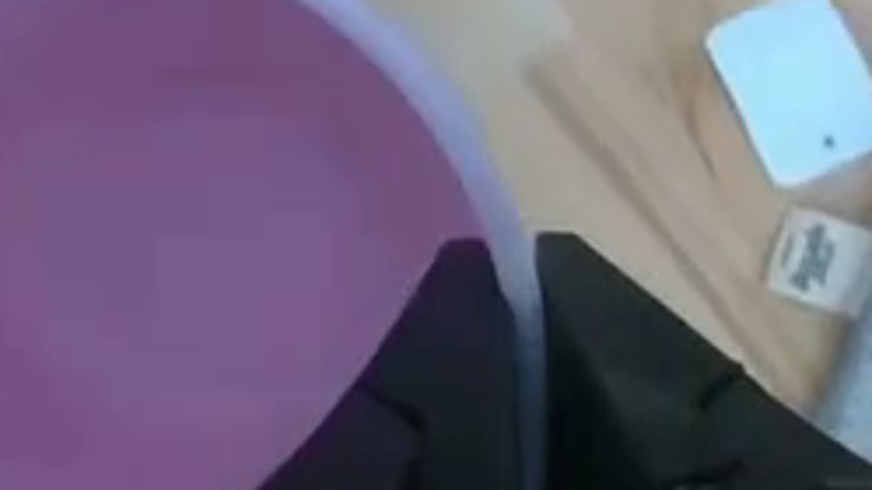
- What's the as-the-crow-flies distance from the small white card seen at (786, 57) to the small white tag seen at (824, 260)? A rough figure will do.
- 6 cm.
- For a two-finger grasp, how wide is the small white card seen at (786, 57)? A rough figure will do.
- 4 cm.
